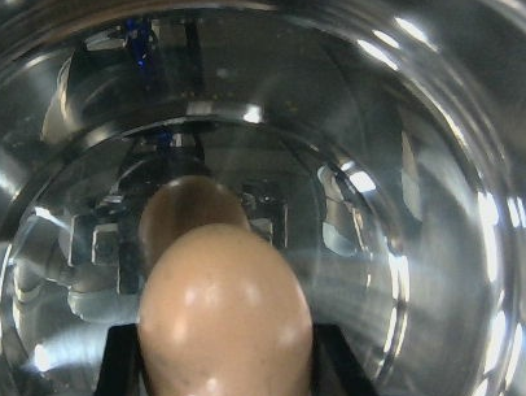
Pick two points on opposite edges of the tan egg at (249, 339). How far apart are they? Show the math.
True size ≈ 4.0 cm
Edge pixels: (140, 339), (311, 339)
Size in pixels = 311 - 140 = 171 px
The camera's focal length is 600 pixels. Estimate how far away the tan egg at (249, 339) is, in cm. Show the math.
Depth = focal length * true size / size in pixels = 600 * 4.0 / 171 = 14.0 cm
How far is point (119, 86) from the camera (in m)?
0.181
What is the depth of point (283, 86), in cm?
18.3
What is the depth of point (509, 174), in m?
0.167
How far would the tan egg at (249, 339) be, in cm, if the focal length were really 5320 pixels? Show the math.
Depth = focal length * true size / size in pixels = 5320 * 4.0 / 171 = 124.4 cm
